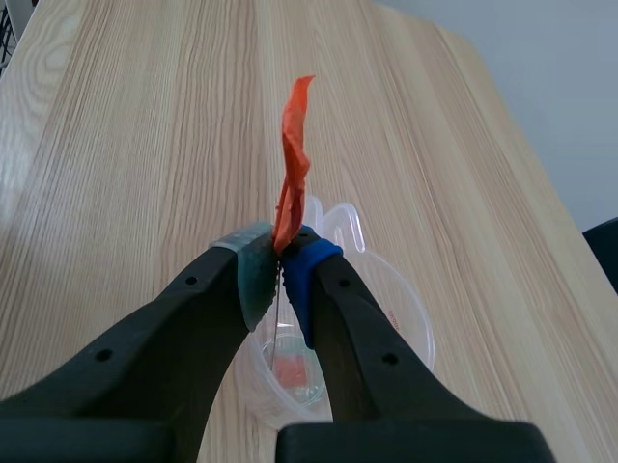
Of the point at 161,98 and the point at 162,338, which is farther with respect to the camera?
the point at 161,98

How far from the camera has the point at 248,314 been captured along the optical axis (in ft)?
0.362

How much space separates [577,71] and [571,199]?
28.5 cm

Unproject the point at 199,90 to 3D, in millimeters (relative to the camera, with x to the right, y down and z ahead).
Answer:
(-109, -131, 354)

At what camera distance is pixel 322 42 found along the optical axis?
1.573ft

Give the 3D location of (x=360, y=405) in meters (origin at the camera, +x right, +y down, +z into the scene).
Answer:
(0.008, 0.030, 0.063)

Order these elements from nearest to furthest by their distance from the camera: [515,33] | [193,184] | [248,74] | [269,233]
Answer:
[269,233]
[193,184]
[248,74]
[515,33]

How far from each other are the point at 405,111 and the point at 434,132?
0.144ft

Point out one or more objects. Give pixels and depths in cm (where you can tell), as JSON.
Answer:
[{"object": "plate", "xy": [283, 313], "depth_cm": 26.3}, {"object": "beaker", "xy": [406, 329]}, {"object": "orange tag", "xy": [294, 164], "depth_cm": 9.6}]

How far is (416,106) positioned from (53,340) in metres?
0.445

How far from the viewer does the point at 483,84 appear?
59.0 cm

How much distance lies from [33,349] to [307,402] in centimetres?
15.8

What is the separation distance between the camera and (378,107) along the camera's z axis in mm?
447

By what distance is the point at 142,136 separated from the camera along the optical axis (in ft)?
0.990

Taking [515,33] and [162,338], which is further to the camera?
[515,33]

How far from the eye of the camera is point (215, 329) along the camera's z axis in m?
0.092

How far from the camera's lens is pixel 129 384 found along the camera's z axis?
6.1cm

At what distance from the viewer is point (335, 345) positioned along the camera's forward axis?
81 millimetres
